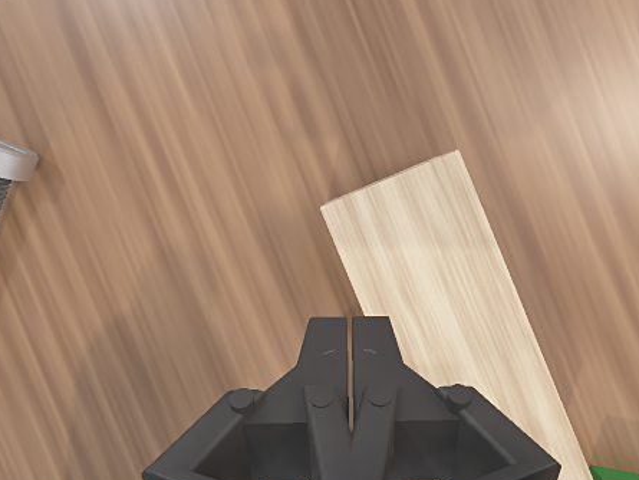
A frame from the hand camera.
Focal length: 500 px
depth from camera for the spot at pixel (266, 107)
In centimetres, please.
=> 21
What's the as-the-crow-flies distance from the block at (451, 298) to the spot at pixel (599, 347)? In centimetres, please.
=> 9
What distance separates the spot at pixel (532, 114) from the spot at pixel (69, 370)? In centimetres, please.
=> 22
Along the viewing direction, how far away is the block at (451, 298)? In centimetres, please.
=> 16
